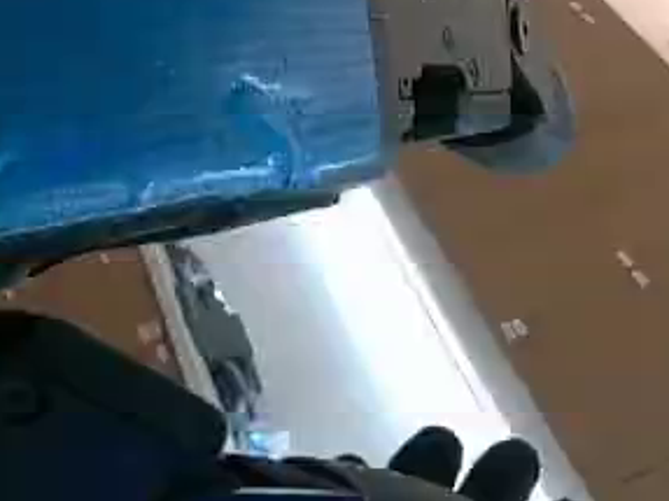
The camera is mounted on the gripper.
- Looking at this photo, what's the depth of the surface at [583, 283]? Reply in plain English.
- It's 2.11 meters away.
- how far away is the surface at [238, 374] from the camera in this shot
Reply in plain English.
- 2.19 meters from the camera.
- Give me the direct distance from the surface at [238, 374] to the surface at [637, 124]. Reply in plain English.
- roughly 1.21 meters
